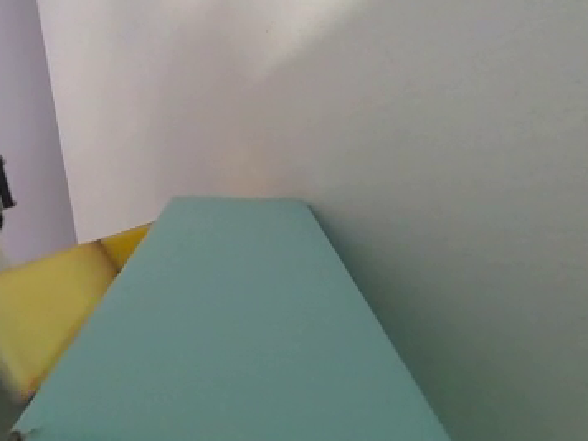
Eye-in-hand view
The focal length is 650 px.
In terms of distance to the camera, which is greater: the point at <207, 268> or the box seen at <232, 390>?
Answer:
the point at <207, 268>
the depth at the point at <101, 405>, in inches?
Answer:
2.4 in
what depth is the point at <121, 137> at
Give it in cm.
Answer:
40.3 cm
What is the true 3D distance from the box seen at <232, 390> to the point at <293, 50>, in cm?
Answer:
14.3 cm
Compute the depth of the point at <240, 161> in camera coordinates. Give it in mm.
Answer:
242 mm
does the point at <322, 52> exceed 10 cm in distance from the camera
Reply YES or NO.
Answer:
YES
